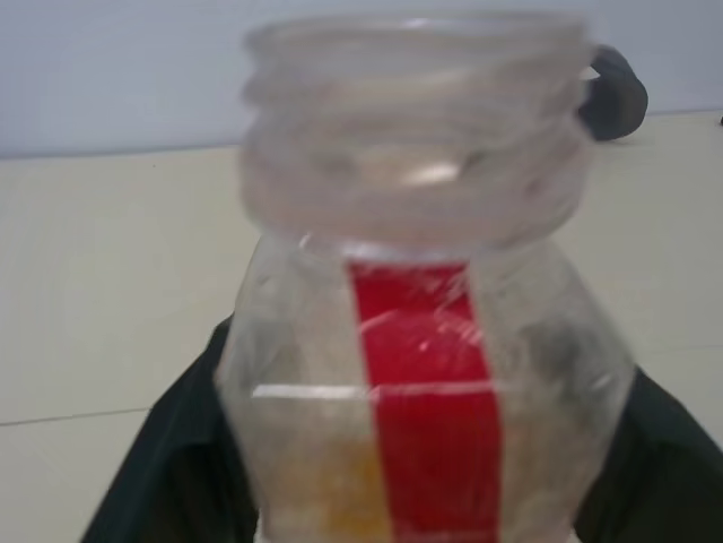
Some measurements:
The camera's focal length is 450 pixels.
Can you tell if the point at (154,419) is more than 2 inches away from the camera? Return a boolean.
True
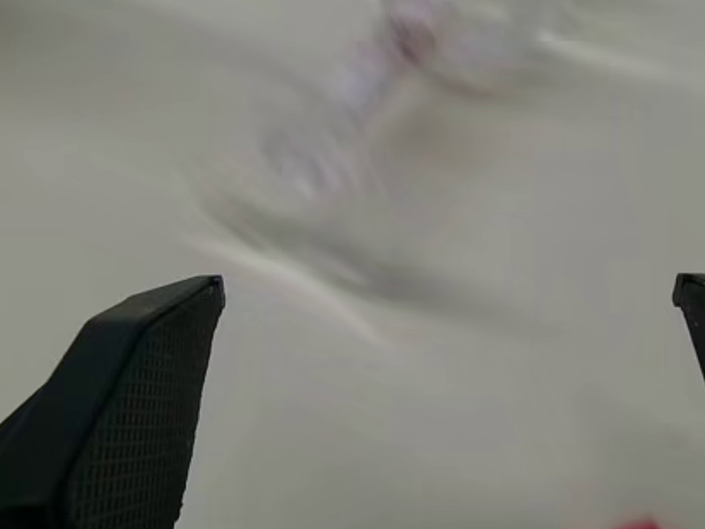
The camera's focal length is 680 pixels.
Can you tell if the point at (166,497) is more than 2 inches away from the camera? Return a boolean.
True
